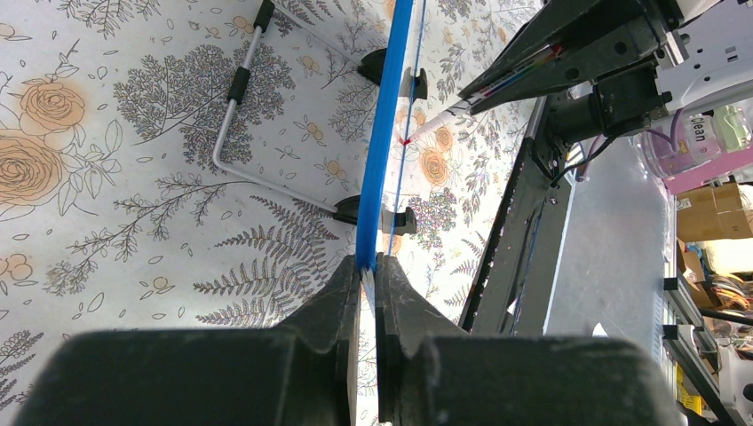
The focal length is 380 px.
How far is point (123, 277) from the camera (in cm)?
21.6
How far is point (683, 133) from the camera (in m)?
0.806
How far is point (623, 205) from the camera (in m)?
0.732
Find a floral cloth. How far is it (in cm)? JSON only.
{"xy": [150, 244], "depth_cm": 22.8}
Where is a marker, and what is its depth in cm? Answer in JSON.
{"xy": [461, 106], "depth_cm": 29.2}
